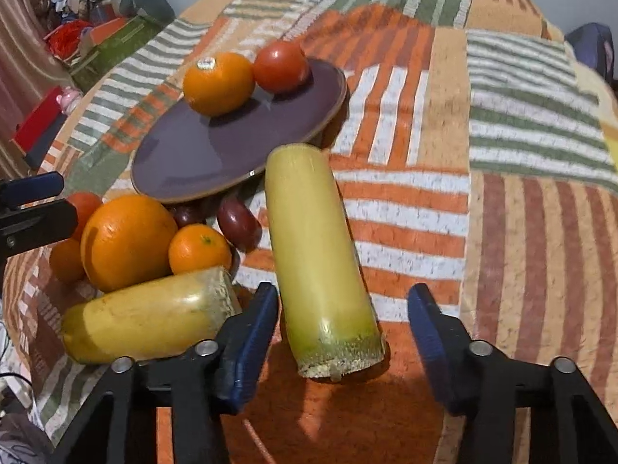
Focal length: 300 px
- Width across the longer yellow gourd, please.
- 3.6 centimeters
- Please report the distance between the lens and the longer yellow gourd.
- 11.8 centimeters
